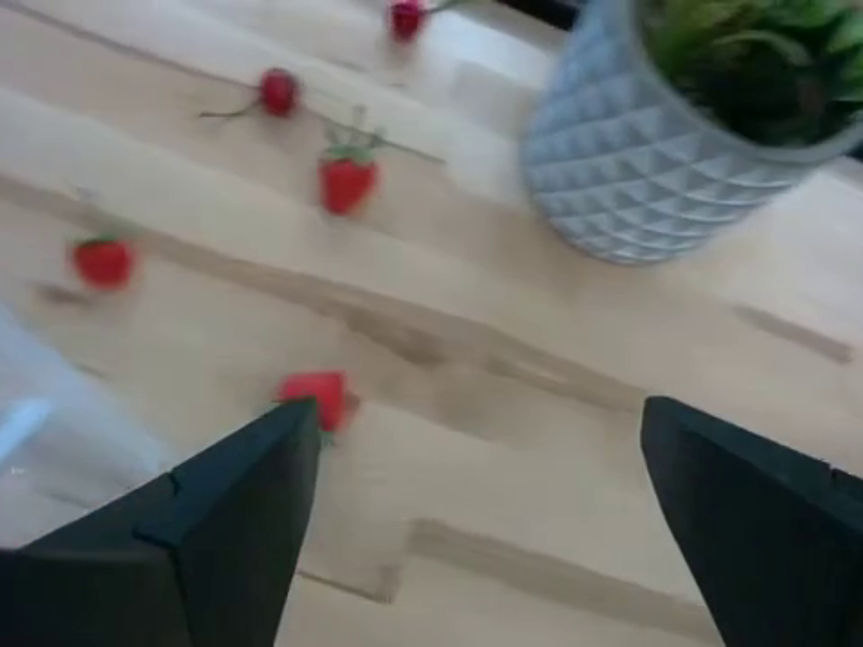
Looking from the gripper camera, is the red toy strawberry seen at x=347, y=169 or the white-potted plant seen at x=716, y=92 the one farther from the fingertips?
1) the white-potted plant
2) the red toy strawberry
2
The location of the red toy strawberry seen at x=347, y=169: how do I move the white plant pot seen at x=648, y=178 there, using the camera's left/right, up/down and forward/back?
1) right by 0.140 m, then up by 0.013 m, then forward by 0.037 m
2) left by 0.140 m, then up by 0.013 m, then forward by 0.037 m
2
